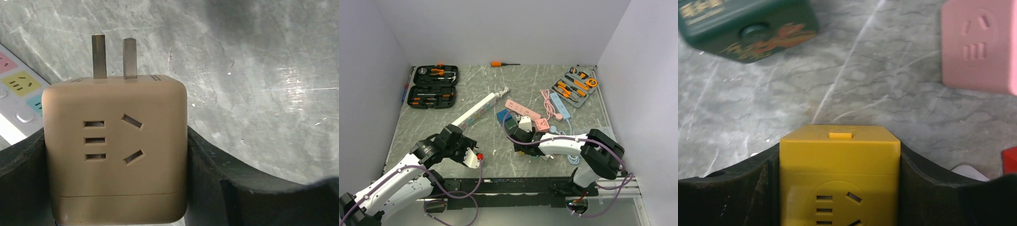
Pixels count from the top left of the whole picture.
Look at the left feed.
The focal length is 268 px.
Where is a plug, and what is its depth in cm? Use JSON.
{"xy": [113, 117], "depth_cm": 9.9}
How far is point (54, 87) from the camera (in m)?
0.10
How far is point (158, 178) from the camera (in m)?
0.10
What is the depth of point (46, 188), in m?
0.11
